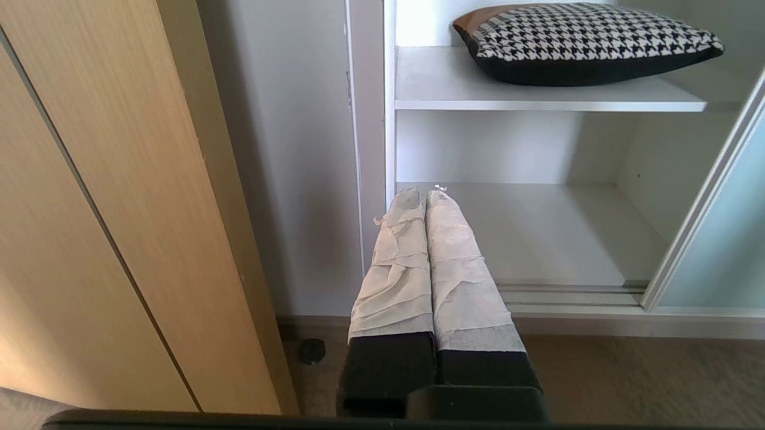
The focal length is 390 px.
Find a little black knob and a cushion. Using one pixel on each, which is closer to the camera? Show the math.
Little black knob: pixel (312, 352), depth ≈ 89.6 cm
Cushion: pixel (588, 42), depth ≈ 69.2 cm
Compare the depths: 69.2 < 89.6
Answer: cushion
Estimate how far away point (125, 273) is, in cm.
37.6
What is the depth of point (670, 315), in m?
0.880
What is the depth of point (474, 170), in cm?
131.5
